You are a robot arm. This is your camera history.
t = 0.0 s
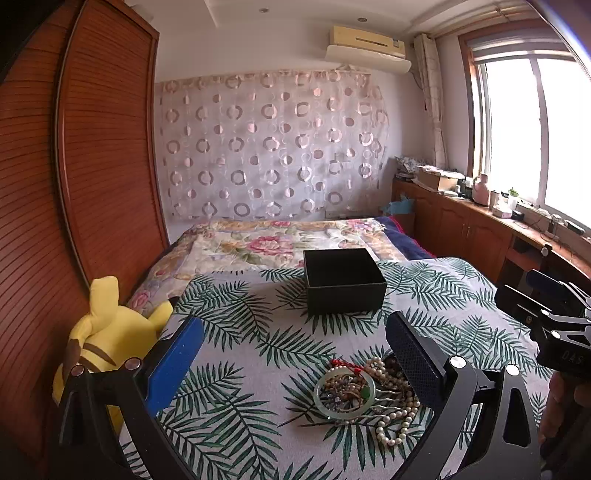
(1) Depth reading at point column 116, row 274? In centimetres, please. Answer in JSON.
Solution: {"value_cm": 75.6}
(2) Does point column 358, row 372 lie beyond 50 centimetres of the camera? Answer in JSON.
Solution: {"value": false}
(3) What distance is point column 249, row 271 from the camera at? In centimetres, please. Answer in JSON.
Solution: {"value_cm": 48.5}
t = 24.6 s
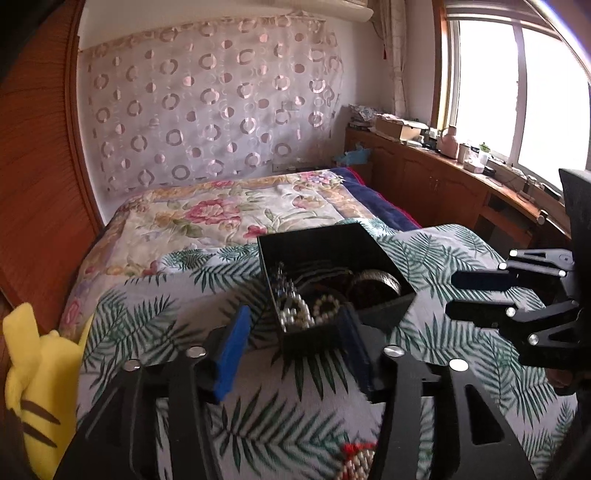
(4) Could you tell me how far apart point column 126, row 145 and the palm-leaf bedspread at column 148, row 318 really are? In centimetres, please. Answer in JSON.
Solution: {"value_cm": 195.6}
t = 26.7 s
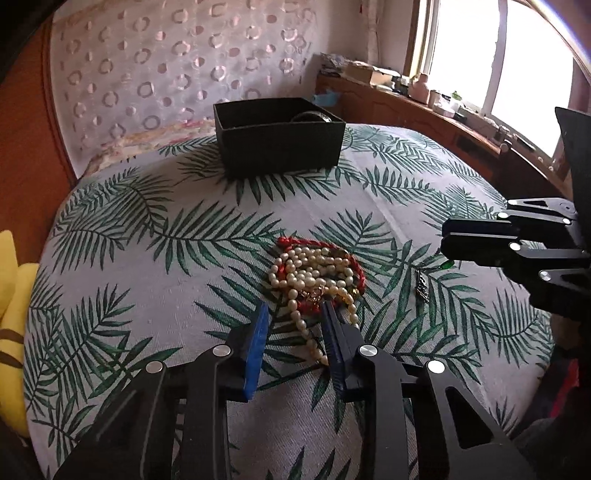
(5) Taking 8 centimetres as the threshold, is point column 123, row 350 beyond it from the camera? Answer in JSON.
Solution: {"value": true}
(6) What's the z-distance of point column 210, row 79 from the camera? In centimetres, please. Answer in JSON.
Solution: {"value_cm": 142.1}
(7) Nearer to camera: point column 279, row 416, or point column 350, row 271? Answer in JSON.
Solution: {"value": "point column 279, row 416"}
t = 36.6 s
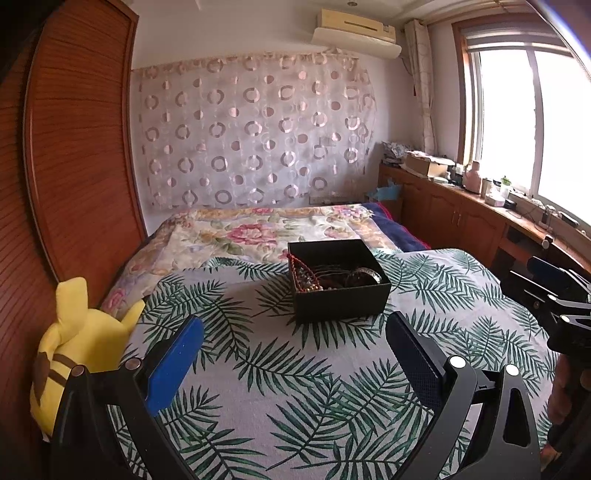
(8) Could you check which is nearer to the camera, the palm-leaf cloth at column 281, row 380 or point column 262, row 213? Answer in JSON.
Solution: {"value": "palm-leaf cloth at column 281, row 380"}
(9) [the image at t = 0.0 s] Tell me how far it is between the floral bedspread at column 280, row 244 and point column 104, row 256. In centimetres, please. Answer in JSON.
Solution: {"value_cm": 92.8}
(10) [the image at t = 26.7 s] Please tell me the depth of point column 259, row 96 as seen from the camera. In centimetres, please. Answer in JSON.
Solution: {"value_cm": 171.7}
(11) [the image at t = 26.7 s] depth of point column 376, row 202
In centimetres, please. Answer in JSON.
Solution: {"value_cm": 21.0}
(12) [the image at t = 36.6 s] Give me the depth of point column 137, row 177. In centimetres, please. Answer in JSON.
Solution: {"value_cm": 174.7}
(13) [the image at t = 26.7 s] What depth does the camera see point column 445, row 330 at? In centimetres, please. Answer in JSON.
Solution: {"value_cm": 12.6}
